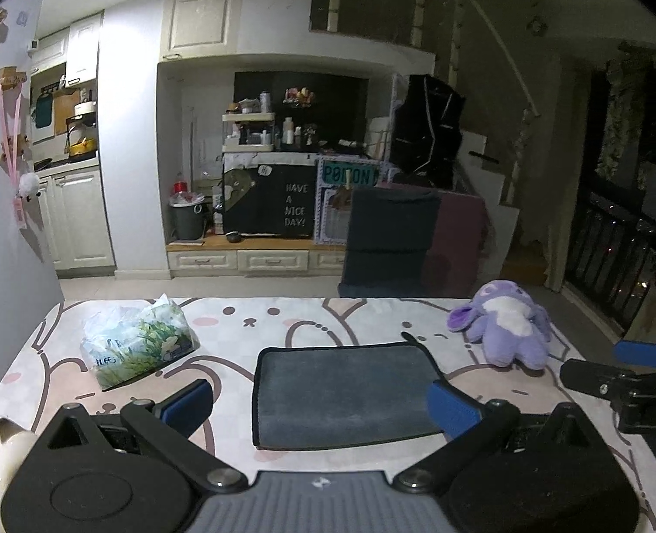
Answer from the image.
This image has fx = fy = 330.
distance from camera to the point at column 344, row 38 (feet)? Round it. Spell it out. Answer: Five feet.
distance from camera to the point at column 261, row 278 (feet)? Round it. Spell it out. Answer: Seven feet.
distance from camera to the point at column 145, row 154 (feet)? Round it. Spell it out. Answer: Six feet.
distance from camera to the point at column 278, row 244 (feet)? Round it. Spell it out. Answer: Seven feet.
